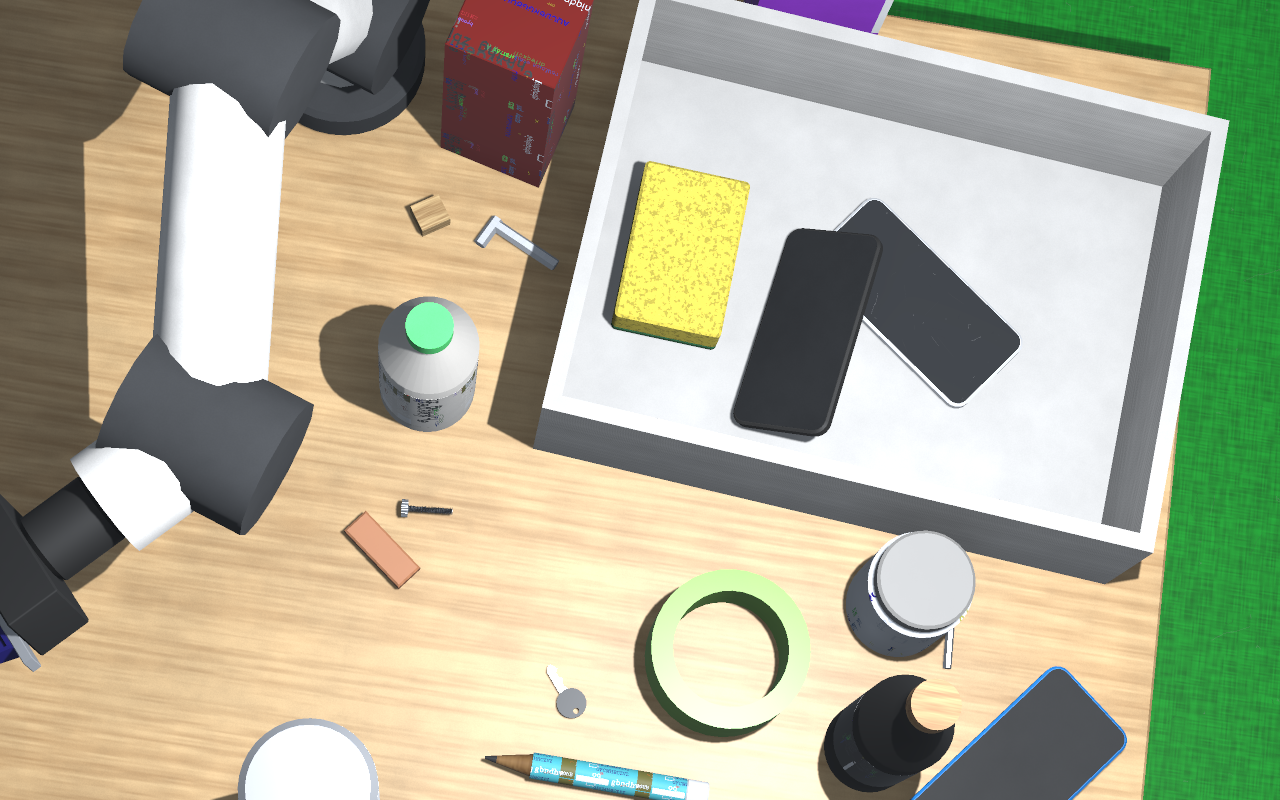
### how far between the sponge at <680, 255> and the roll of tape at <754, 600>
Measure in meters.
around 0.24 m

### What distance separates the roll of tape at <754, 600> from the camera, in meters?
around 1.74 m

### width check, the roll of tape at <754, 600> vs 0.055 m: is it wider
yes

### What would you say the width of the sponge at <680, 255> is, in meters?
around 0.07 m

